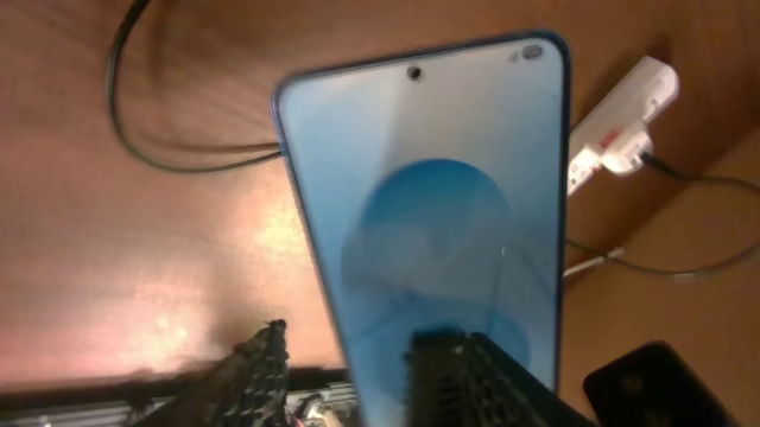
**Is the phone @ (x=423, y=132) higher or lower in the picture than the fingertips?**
higher

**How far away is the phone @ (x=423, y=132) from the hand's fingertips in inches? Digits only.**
2.2

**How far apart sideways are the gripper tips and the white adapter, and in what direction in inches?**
8.8 right

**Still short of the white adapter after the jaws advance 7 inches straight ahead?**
yes

